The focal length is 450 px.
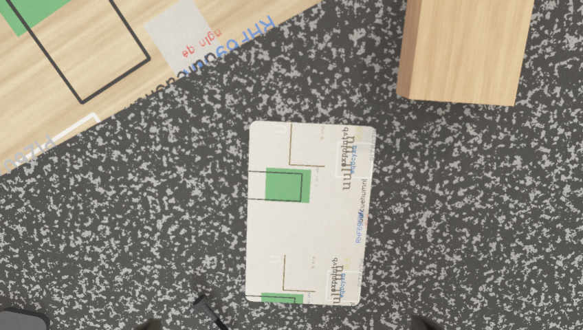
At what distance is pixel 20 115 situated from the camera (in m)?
0.190

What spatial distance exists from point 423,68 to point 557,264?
119 millimetres

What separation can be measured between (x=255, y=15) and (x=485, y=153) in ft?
0.374

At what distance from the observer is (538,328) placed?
0.215m

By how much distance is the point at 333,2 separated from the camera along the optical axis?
178 mm

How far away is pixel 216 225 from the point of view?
0.663 feet

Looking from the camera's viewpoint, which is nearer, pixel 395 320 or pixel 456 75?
pixel 456 75

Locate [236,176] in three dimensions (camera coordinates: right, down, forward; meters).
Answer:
(-0.024, 0.005, 0.196)

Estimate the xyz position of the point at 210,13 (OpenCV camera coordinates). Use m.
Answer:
(-0.032, -0.061, 0.179)

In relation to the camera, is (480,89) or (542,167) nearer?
(480,89)

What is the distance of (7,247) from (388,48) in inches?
7.56

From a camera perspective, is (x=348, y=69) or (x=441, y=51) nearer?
(x=441, y=51)

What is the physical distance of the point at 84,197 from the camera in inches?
7.84

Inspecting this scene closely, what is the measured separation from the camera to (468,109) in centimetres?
18.9

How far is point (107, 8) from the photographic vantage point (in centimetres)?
17.9

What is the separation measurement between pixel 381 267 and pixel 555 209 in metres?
0.082

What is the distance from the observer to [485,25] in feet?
0.521
